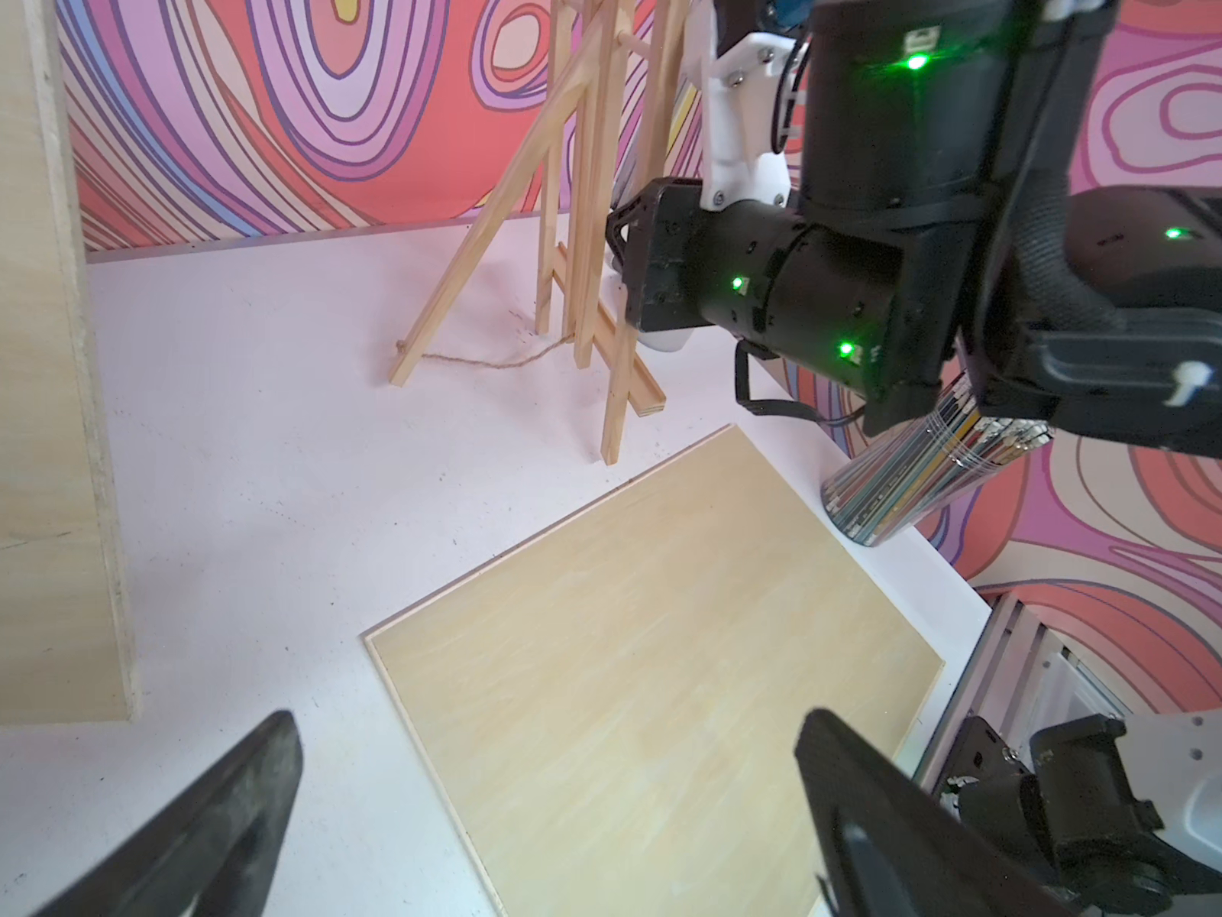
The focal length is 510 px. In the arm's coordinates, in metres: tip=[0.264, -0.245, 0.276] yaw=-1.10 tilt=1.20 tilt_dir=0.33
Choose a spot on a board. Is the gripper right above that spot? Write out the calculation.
Board: pixel (605, 679)
Spot straight below the gripper: (388, 858)
Offset right in the image ≈ 0.134 m
Offset up in the image ≈ 0.101 m
Image right, in the arm's axes = (cos(yaw), sin(yaw)) = (cos(-1.10), sin(-1.10)) = (0.454, -0.891)
Image up, in the arm's axes = (-sin(yaw), cos(yaw)) = (0.891, 0.454)
Move = offset right * image right + offset up * image up = 0.134 * (0.454, -0.891) + 0.101 * (0.891, 0.454) = (0.151, -0.074) m
New position = tip + move = (0.264, -0.245) + (0.151, -0.074) = (0.415, -0.319) m
Length of the move = sqrt(0.151^2 + (-0.074)^2) = 0.168 m
Lined up (within 0.02 m)? 0.168 >= 0.02, so no
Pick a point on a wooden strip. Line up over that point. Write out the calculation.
Wooden strip: pixel (570, 87)
Spot straight below the gripper: (388, 858)
Offset right in the image ≈ 0.013 m
Offset up in the image ≈ 0.356 m
Image right, in the arm's axes = (cos(yaw), sin(yaw)) = (cos(-1.10), sin(-1.10)) = (0.454, -0.891)
Image up, in the arm's axes = (-sin(yaw), cos(yaw)) = (0.891, 0.454)
Move = offset right * image right + offset up * image up = 0.013 * (0.454, -0.891) + 0.356 * (0.891, 0.454) = (0.323, 0.150) m
New position = tip + move = (0.264, -0.245) + (0.323, 0.150) = (0.587, -0.095) m
Length of the move = sqrt(0.323^2 + 0.150^2) = 0.356 m
Lined up already (within 0.02 m)? 0.356 >= 0.02, so no
